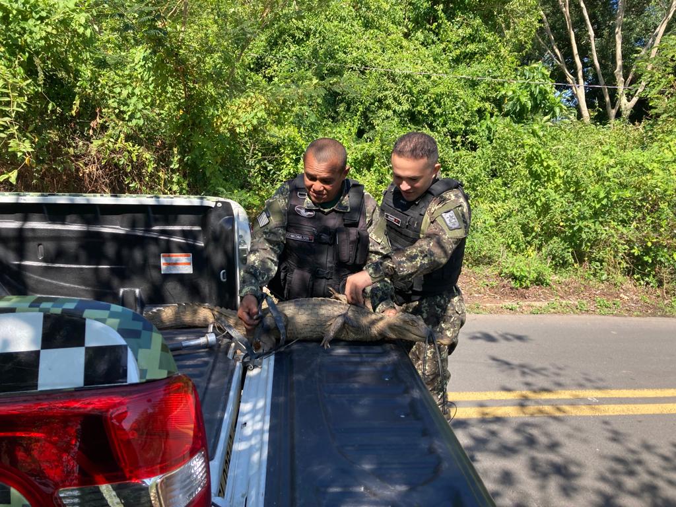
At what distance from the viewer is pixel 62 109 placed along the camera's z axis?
527 cm

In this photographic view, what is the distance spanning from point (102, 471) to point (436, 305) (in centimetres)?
224

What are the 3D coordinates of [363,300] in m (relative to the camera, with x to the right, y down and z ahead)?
(0.12, 0.22, 2.47)

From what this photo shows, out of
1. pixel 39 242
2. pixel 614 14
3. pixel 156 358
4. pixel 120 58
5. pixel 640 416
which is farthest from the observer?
pixel 614 14

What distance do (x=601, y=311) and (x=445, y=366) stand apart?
4.00m

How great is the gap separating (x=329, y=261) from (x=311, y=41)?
8.19m

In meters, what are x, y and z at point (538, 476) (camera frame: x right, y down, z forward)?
(1.15, 1.27, 3.03)

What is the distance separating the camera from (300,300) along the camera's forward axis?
2297 mm

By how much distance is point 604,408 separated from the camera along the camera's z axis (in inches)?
153

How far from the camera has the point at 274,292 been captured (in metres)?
2.87

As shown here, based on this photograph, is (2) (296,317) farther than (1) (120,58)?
No

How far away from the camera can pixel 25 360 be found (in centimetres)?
92

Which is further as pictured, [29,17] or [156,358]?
[29,17]

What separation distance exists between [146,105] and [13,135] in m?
1.24

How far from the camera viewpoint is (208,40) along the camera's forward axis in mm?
5164

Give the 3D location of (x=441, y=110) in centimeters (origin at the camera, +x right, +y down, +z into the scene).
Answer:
(183, -252, 933)

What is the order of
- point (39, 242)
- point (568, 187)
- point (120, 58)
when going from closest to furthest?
point (39, 242), point (120, 58), point (568, 187)

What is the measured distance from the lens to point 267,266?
253 cm

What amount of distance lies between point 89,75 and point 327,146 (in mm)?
3881

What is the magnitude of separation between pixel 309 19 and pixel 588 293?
677 centimetres

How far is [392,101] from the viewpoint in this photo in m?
9.26

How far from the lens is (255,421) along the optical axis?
5.45 ft

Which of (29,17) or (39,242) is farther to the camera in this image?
(29,17)
